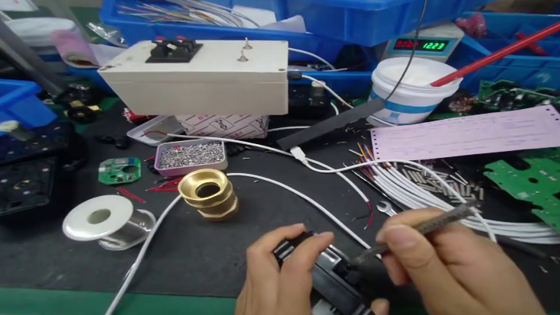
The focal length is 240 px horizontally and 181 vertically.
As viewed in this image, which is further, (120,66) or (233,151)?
(233,151)

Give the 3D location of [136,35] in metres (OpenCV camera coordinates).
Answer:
(-0.232, -0.265, 0.407)

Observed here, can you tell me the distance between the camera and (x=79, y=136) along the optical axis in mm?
393

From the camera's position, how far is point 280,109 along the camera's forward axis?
299 millimetres

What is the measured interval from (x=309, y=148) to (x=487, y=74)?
374 millimetres

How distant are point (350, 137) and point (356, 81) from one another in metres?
0.17

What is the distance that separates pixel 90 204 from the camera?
0.813ft

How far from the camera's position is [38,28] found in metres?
0.49

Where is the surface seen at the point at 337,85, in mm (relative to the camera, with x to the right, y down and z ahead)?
(111, -185, 452)

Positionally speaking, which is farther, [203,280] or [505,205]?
[505,205]

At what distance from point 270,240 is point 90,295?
0.20 meters

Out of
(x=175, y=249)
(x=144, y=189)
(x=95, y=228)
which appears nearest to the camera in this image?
(x=95, y=228)

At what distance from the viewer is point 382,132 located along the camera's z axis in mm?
391

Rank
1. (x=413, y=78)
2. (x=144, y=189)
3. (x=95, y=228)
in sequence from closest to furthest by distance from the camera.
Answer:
(x=95, y=228) → (x=144, y=189) → (x=413, y=78)

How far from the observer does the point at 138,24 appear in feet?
1.26

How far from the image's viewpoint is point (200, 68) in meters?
0.26

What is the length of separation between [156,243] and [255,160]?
17.9 centimetres

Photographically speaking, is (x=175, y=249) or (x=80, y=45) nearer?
(x=175, y=249)

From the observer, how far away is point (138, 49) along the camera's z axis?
305 mm

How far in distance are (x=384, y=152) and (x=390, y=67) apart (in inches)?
6.99

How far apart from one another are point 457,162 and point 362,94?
0.24 meters

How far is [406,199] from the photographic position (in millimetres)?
296

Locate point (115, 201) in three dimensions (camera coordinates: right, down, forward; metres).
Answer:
(-0.164, 0.059, 0.248)
